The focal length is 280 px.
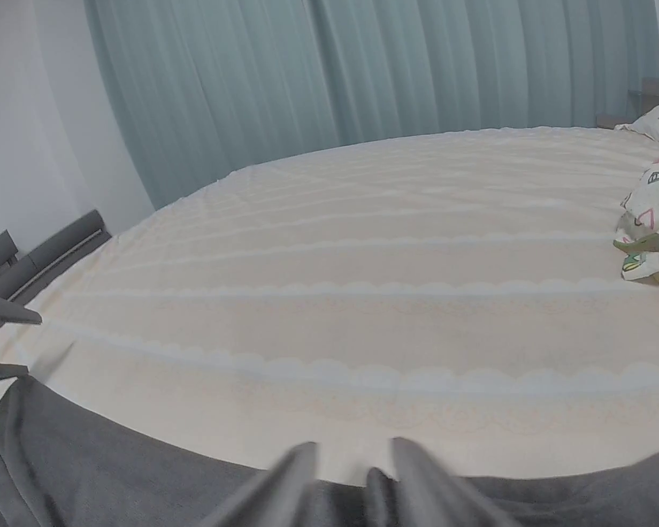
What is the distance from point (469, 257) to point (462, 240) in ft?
0.10

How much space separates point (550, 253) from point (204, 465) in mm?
272

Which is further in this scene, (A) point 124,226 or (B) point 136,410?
(A) point 124,226

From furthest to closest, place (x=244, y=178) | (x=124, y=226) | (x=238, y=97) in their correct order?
(x=124, y=226)
(x=238, y=97)
(x=244, y=178)

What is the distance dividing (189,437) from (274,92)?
64.22 inches

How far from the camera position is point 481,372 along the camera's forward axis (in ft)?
0.39

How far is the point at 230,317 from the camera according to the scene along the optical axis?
219 millimetres

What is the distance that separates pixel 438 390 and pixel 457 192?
29.4 cm

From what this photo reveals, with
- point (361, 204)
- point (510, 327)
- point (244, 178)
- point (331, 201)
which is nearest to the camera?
point (510, 327)

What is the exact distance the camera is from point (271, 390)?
145 millimetres

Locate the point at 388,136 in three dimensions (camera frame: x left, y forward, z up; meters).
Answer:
(-0.284, 1.306, 0.630)

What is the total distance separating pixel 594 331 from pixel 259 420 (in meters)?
0.20

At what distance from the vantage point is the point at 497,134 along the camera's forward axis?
711 mm

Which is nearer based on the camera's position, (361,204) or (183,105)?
(361,204)

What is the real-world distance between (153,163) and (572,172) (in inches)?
96.65

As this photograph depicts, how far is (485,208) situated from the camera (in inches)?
11.05

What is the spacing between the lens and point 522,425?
0.296 feet

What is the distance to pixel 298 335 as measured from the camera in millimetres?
180

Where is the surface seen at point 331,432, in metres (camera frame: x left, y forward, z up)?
(0.000, 0.115, -0.078)

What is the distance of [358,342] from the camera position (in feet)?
0.53

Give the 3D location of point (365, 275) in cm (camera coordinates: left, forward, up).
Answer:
(-2.9, 22.3, -0.9)

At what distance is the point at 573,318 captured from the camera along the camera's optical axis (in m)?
0.13
